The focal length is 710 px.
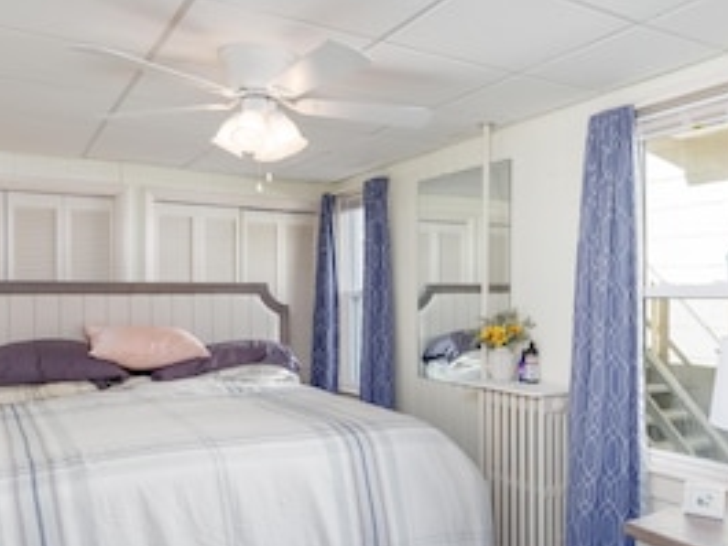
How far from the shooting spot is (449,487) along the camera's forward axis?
291 centimetres

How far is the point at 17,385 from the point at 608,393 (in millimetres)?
3217

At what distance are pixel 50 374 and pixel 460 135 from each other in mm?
2667

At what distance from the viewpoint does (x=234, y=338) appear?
5119mm

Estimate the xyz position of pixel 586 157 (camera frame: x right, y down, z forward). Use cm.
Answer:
(98, -49, 296)

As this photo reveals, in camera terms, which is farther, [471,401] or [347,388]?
[347,388]

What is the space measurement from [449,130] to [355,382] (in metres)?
2.22

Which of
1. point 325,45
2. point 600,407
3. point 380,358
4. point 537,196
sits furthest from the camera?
point 380,358

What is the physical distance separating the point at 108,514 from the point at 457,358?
206 centimetres

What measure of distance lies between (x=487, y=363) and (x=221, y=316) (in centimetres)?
229

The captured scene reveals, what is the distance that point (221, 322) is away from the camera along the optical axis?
511cm

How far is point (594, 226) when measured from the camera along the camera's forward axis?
9.41ft

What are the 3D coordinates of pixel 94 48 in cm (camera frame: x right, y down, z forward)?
(-93, -80, 273)

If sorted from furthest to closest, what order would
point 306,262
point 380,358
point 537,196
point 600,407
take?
1. point 306,262
2. point 380,358
3. point 537,196
4. point 600,407

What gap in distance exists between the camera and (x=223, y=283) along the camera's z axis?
5197 mm

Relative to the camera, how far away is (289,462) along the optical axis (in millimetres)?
2687

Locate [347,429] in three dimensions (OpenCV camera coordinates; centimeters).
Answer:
(-4, 65, 292)

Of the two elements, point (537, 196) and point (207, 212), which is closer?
point (537, 196)

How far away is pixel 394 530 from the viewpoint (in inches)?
109

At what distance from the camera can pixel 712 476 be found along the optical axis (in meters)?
2.56

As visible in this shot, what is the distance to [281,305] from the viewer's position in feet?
17.5

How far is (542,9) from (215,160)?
2.94 meters
